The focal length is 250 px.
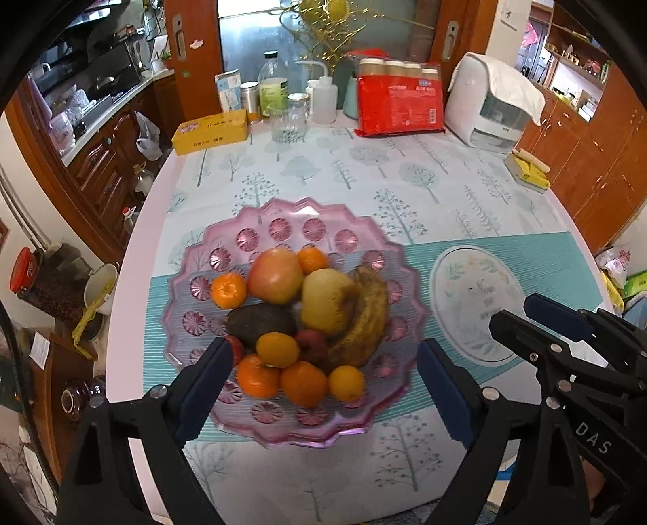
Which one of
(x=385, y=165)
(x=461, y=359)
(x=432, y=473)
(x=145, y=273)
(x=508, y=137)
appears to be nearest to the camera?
(x=432, y=473)

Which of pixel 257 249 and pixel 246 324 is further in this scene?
pixel 257 249

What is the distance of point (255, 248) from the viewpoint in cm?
30.8

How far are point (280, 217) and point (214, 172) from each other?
0.818ft

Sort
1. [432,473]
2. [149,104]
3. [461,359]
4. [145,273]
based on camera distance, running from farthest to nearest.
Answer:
[149,104]
[145,273]
[461,359]
[432,473]

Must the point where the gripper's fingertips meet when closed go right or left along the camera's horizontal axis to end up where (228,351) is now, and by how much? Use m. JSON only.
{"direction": "left", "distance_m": 0.044}

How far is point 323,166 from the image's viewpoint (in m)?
0.453

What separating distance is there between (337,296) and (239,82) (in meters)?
0.632

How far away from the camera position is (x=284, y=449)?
0.219 m

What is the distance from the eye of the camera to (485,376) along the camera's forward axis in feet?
0.861

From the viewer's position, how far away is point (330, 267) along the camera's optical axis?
1.027 ft

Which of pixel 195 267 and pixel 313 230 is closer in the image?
pixel 195 267

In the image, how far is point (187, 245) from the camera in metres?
0.347

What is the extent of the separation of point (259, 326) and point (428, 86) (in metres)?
0.674

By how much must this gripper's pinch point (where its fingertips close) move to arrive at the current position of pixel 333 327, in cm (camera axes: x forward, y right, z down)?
(10.8, 1.1, 1.7)

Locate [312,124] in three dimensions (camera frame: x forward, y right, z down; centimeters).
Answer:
(55.3, -2.4, -38.1)

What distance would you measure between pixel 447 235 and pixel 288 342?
1.057 feet

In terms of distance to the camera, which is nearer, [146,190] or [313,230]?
[313,230]

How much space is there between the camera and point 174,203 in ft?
1.293

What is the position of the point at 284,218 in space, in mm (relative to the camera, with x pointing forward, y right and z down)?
(309, -47, -70)

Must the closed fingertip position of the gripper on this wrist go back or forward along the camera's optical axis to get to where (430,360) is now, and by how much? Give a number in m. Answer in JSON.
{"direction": "back", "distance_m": 0.033}

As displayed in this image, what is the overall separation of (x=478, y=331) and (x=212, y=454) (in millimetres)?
377

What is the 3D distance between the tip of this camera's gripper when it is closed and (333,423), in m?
0.112

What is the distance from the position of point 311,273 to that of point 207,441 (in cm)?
23.1

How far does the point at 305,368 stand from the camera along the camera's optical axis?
0.696ft

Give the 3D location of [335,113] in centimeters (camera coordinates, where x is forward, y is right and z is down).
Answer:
(54.9, 3.4, -41.6)

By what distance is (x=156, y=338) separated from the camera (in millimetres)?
270
